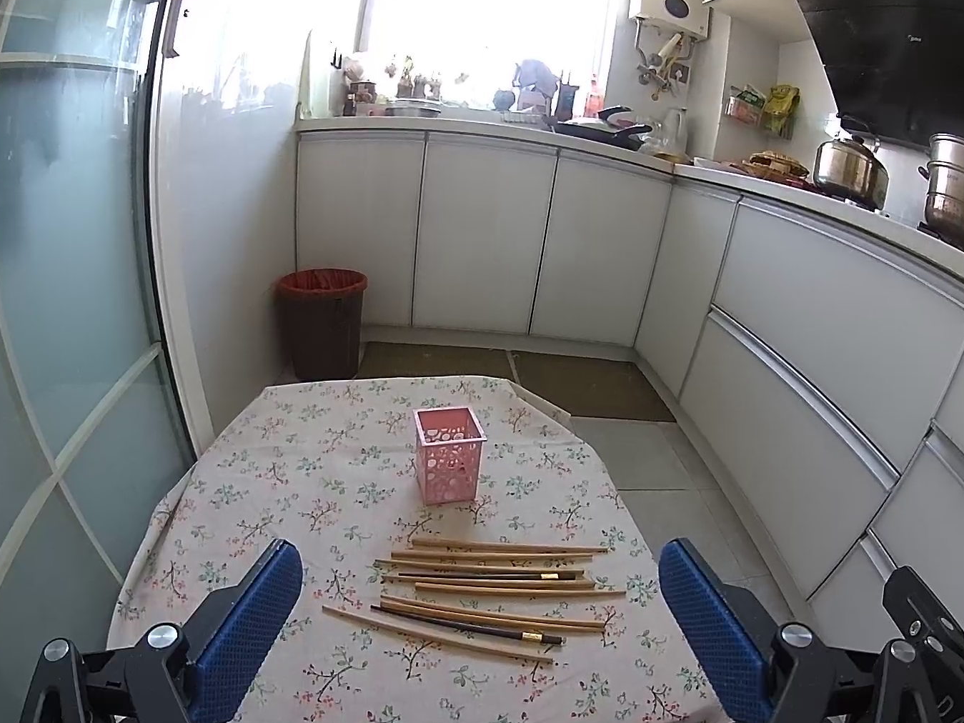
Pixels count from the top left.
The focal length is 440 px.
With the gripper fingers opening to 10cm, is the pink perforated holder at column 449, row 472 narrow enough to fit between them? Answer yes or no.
yes
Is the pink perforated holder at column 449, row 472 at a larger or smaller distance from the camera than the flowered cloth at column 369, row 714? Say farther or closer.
farther
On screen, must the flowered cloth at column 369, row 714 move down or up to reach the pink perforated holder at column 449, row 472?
up
